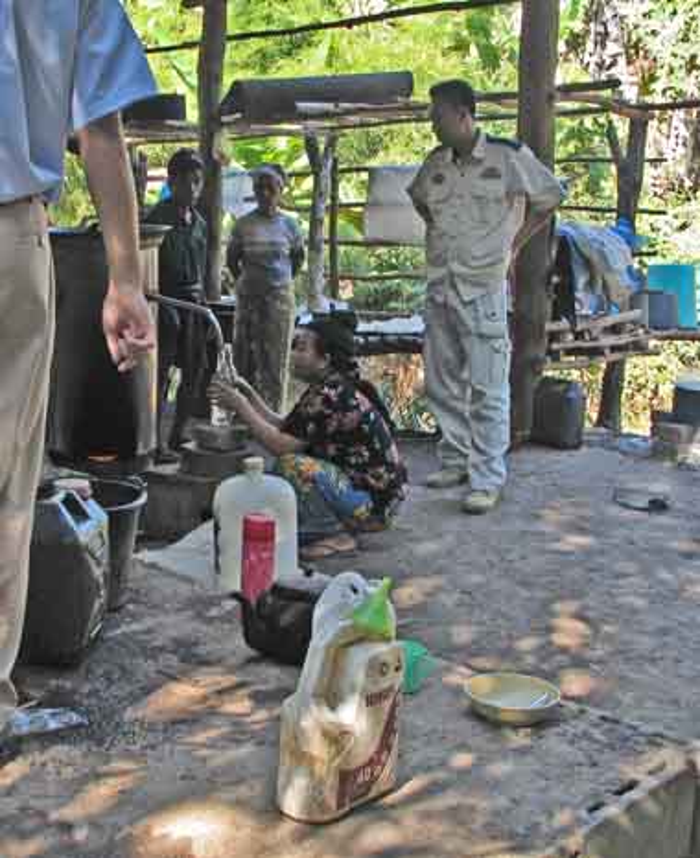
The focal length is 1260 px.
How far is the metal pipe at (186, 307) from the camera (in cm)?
517.0
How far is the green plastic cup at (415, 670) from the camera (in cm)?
329.9
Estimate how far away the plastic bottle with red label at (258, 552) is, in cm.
394.1
